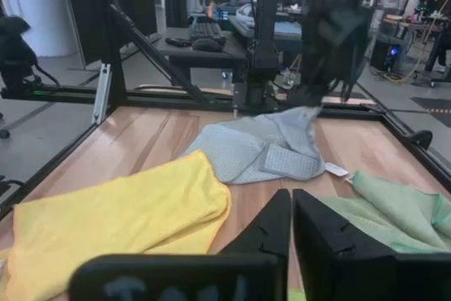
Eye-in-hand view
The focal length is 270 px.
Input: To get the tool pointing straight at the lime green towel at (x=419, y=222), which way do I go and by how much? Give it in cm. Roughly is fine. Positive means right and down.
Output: [+22, +19]
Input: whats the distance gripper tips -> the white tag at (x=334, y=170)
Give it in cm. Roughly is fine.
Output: 45
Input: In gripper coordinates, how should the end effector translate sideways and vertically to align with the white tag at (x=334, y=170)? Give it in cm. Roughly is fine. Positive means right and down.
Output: [+13, +17]
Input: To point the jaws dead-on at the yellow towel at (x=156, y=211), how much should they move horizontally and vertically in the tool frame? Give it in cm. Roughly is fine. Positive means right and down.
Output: [-17, +17]
